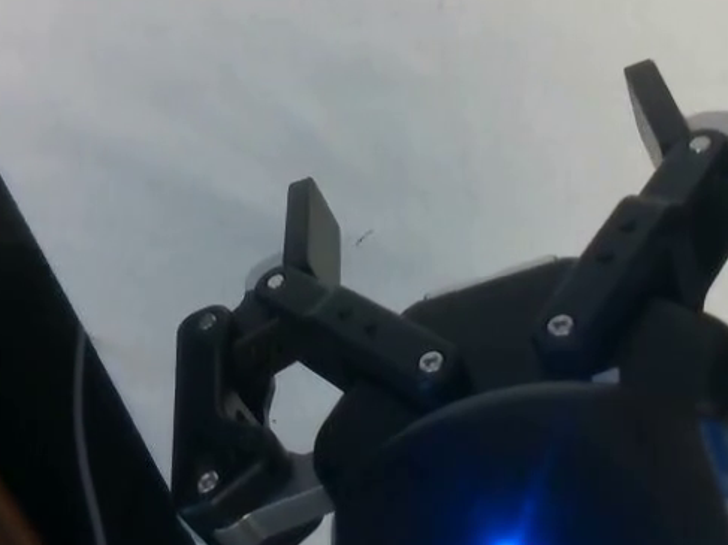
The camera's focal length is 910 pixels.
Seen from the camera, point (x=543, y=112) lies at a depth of 20.6 in.
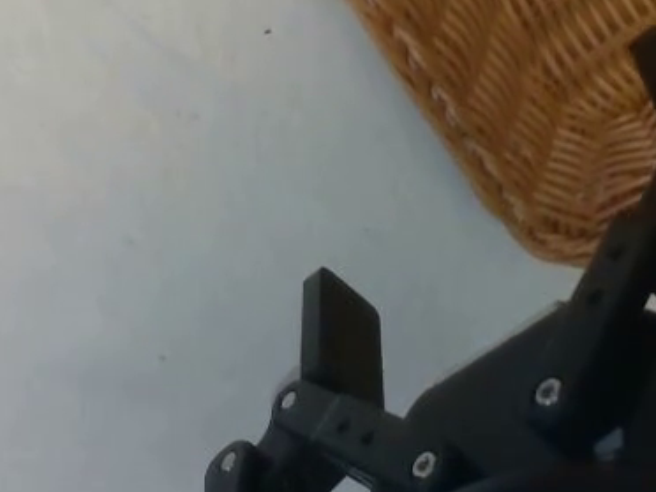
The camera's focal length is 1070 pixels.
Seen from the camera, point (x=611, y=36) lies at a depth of 15.3 in.
